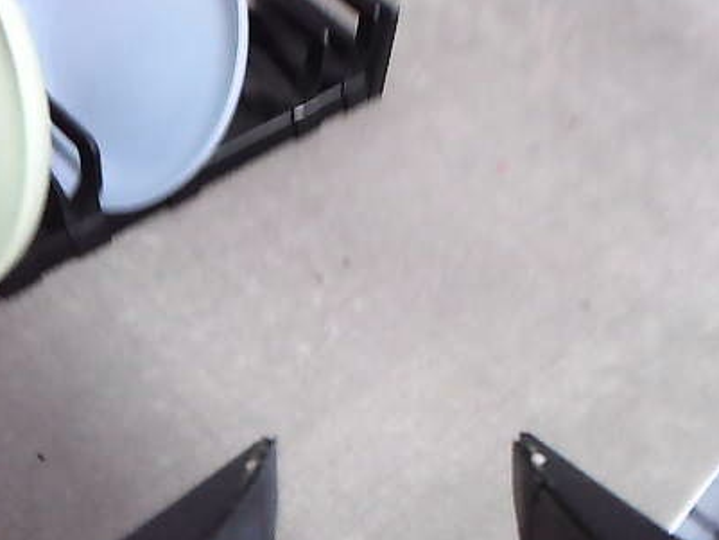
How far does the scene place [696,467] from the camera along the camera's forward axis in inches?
18.93

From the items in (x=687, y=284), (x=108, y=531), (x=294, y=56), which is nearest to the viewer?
(x=108, y=531)

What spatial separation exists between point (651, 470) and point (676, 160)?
0.931 feet

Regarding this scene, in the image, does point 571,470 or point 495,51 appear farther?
point 495,51

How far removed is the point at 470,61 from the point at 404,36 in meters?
0.060

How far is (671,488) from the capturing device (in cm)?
47.0

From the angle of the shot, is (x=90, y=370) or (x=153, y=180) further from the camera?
(x=153, y=180)

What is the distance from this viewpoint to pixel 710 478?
47.8 centimetres

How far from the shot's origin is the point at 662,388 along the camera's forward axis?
0.512 m

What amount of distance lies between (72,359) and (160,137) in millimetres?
141

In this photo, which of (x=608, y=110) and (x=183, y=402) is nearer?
(x=183, y=402)

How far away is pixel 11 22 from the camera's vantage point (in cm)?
36.7

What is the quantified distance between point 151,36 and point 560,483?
0.456 meters

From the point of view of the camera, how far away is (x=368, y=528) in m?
0.429

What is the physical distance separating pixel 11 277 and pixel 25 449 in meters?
0.103

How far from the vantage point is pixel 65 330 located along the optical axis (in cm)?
47.7

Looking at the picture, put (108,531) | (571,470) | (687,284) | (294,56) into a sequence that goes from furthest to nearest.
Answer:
(294,56) > (687,284) > (108,531) > (571,470)

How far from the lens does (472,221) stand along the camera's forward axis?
57.5 cm

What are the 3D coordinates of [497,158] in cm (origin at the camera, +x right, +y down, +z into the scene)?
(10.5, -8.5, 61.8)

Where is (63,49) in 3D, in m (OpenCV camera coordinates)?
(-0.184, -0.137, 0.524)

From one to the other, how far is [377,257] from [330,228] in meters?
0.038

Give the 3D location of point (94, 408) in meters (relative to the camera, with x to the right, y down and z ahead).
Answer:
(-0.144, 0.076, 0.449)

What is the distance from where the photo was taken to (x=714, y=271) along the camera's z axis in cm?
58.2
